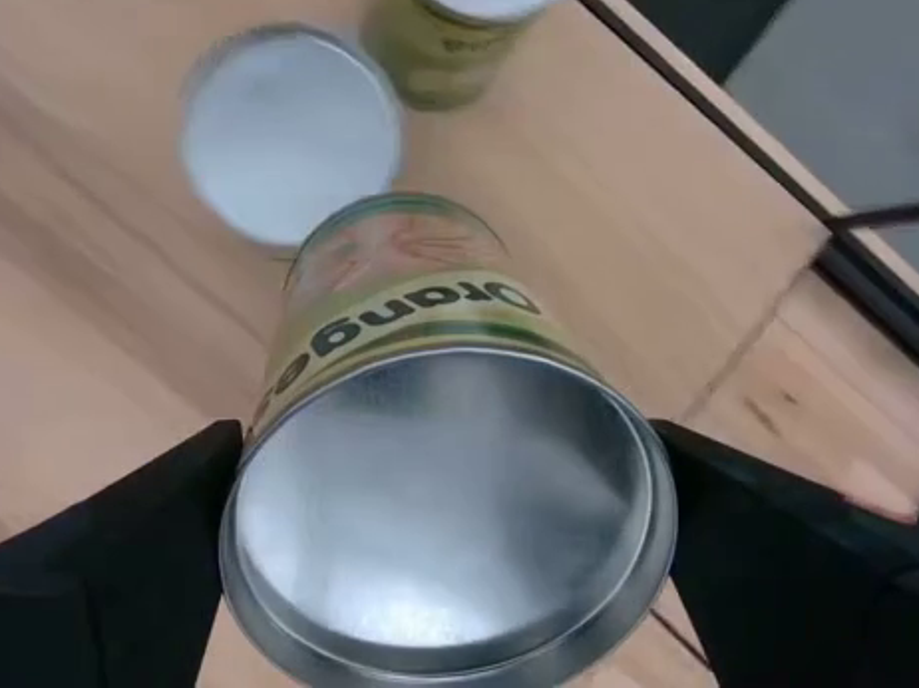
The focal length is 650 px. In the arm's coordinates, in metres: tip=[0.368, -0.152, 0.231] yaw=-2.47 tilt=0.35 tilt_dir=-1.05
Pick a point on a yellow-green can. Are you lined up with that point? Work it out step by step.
Yellow-green can: at (440, 450)
Going straight down, the gripper lands at: (451, 447)
Offset right in the picture ≈ -0.003 m
Offset up in the picture ≈ 0.001 m
Picture right, in the arm's axes = (cos(yaw), sin(yaw)) = (cos(-2.47), sin(-2.47)) = (-0.783, -0.622)
Picture up, in the arm's axes = (-sin(yaw), cos(yaw)) = (0.622, -0.783)
Move = offset right × picture right + offset up × picture up = -0.003 × (-0.783, -0.622) + 0.001 × (0.622, -0.783) = (0.003, 0.001) m
Target = tip + move = (0.368, -0.152) + (0.003, 0.001) = (0.371, -0.151) m
Length of the move = √(0.003² + 0.001²) = 0.003 m
Lined up (within 0.02 m)? 0.003 < 0.02, so yes
